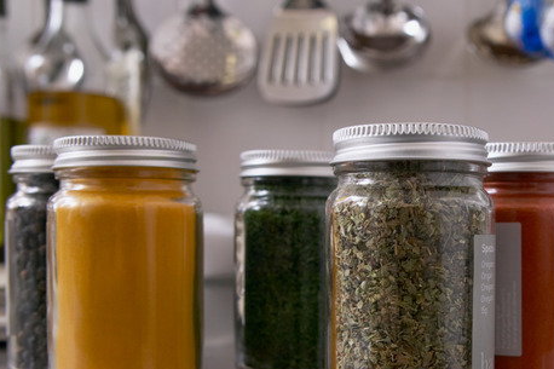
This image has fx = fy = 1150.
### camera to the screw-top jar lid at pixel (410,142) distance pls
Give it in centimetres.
Close to 35.3 cm.

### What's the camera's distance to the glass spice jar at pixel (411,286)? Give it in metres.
Somewhere near 0.352 m.

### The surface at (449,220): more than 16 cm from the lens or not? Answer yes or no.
Yes

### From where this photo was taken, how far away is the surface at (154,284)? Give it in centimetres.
Looks like 39.3 cm.

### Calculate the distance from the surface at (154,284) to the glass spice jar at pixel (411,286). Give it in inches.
~3.8 in

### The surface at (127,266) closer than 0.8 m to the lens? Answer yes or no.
Yes

